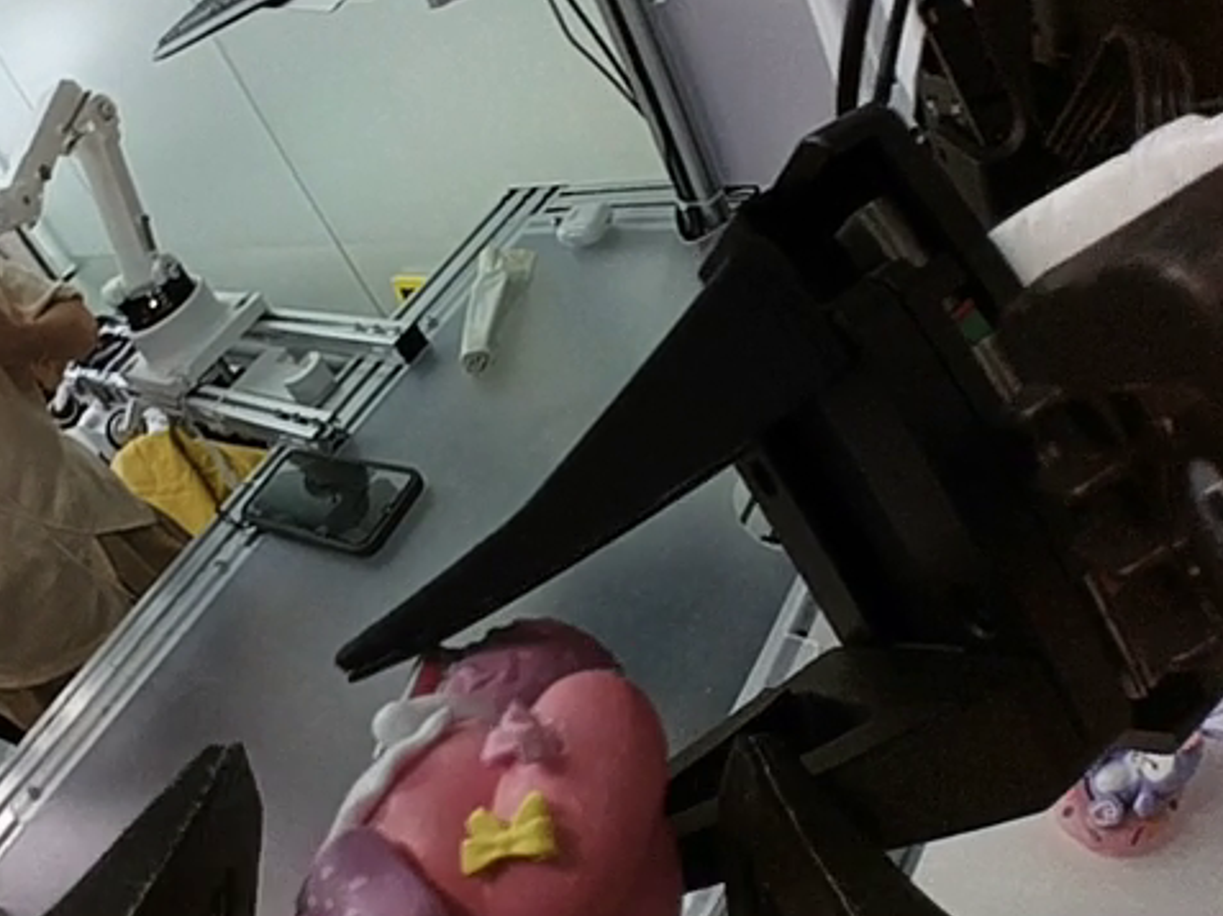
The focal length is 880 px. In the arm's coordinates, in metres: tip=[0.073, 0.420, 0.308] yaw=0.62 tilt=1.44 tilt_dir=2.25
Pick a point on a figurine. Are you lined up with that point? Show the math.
Figurine: at (1119, 812)
Where the gripper would land if lowered straight down: (488, 790)
Offset right in the image ≈ 0.145 m
Offset up in the image ≈ 0.053 m (as if seen from straight overhead; perspective puts the point's pixel below the landing spot)
Image right, in the arm's axes = (cos(yaw), sin(yaw)) = (cos(0.62), sin(0.62)) = (0.814, 0.581)
Image up, in the arm's axes = (-sin(yaw), cos(yaw)) = (-0.581, 0.814)
Move = offset right * image right + offset up * image up = 0.145 * (0.814, 0.581) + 0.053 * (-0.581, 0.814) = (0.087, 0.127) m
New position = tip + move = (0.073, 0.420) + (0.087, 0.127) = (0.160, 0.547) m
Length of the move = sqrt(0.087^2 + 0.127^2) = 0.154 m
Lined up (within 0.02 m)? 0.154 >= 0.02, so no
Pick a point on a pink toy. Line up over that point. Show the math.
Pink toy: at (503, 827)
Where the gripper would land if lowered straight down: (488, 790)
Offset right in the image ≈ 0.010 m
Offset up in the image ≈ -0.014 m
Image right, in the arm's axes = (cos(yaw), sin(yaw)) = (cos(0.62), sin(0.62)) = (0.814, 0.581)
Image up, in the arm's axes = (-sin(yaw), cos(yaw)) = (-0.581, 0.814)
Move = offset right * image right + offset up * image up = 0.010 * (0.814, 0.581) + (-0.014) * (-0.581, 0.814) = (0.016, -0.006) m
New position = tip + move = (0.073, 0.420) + (0.016, -0.006) = (0.089, 0.414) m
Length of the move = sqrt(0.016^2 + (-0.006)^2) = 0.017 m
Lined up before moving (within 0.02 m)? 0.017 < 0.02, so yes
